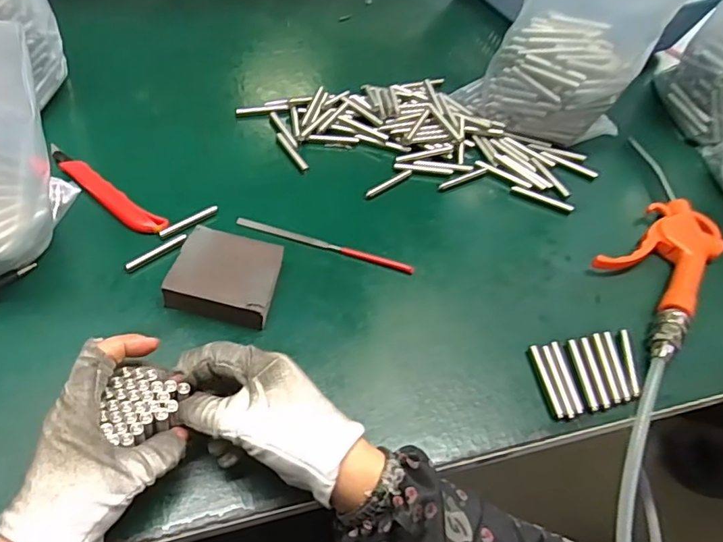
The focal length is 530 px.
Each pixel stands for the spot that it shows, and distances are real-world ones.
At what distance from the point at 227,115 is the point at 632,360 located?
443 mm

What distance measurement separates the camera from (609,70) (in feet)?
1.83

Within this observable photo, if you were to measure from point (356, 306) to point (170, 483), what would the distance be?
0.20 metres

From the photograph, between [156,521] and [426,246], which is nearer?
[156,521]

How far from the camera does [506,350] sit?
17.39 inches

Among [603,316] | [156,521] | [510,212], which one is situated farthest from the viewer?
[510,212]

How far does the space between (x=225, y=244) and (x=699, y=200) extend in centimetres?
56.2

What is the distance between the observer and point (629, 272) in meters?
0.53

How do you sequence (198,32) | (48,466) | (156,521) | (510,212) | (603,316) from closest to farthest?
(48,466)
(156,521)
(603,316)
(510,212)
(198,32)

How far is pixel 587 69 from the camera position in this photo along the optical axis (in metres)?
0.56

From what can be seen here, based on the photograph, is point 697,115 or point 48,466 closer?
point 48,466

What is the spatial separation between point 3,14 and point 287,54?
311mm

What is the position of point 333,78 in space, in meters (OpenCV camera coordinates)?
(-0.039, -0.225, 0.638)

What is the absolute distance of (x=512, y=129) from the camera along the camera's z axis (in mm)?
620

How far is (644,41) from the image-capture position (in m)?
0.58

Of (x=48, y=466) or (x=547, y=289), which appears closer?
(x=48, y=466)

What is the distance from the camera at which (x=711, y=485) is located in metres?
1.34

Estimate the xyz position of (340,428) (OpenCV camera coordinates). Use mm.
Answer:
(-14, 91, 301)

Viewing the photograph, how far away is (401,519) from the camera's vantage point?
0.901 ft

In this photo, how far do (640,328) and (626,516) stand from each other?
6.00 inches

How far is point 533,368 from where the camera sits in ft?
1.43

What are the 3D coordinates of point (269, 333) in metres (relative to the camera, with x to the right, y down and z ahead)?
(-0.075, 0.049, 0.408)

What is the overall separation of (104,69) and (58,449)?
46.7cm
